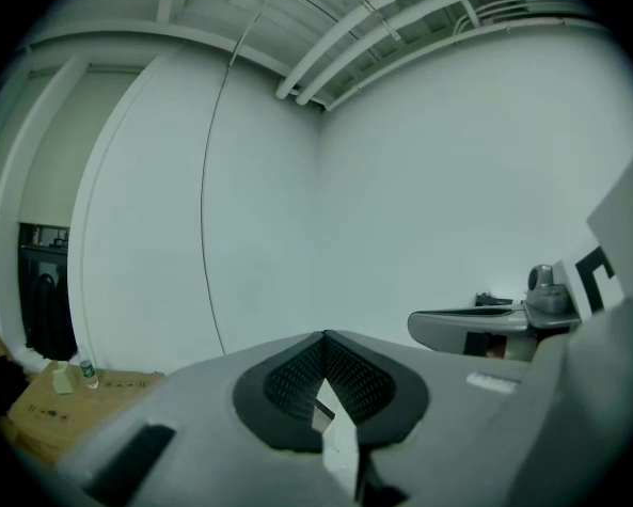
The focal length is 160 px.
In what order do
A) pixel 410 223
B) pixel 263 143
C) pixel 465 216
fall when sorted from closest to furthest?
pixel 465 216, pixel 410 223, pixel 263 143

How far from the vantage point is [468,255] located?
19.72 inches

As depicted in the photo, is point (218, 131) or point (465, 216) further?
point (218, 131)

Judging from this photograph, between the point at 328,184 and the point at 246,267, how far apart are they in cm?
84.5

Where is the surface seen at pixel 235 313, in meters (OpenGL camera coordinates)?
(-0.494, -0.364, -0.889)

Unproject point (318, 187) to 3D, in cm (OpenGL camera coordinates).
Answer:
(1.7, 54.4, -126.6)

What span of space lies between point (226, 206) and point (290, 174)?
0.532 metres

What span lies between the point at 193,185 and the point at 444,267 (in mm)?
1320

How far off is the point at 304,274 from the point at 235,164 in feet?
2.935

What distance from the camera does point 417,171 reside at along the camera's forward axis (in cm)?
67.5

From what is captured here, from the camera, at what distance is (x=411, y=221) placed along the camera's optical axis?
70.2 centimetres

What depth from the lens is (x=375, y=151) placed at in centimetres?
87.0

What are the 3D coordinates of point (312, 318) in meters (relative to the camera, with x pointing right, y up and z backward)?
(-0.033, -0.507, -1.200)

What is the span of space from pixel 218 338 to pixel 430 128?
5.476 ft

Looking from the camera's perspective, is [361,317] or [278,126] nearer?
[361,317]

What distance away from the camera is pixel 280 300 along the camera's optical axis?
1.074 meters

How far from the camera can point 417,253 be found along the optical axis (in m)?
0.669

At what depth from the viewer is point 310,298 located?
1228 millimetres

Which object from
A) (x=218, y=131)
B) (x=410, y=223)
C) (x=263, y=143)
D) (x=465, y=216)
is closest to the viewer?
(x=465, y=216)

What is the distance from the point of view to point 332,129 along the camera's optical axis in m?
1.191

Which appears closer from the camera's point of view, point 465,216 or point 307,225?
point 465,216

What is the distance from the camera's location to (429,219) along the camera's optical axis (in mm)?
633

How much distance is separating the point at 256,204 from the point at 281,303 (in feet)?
2.257
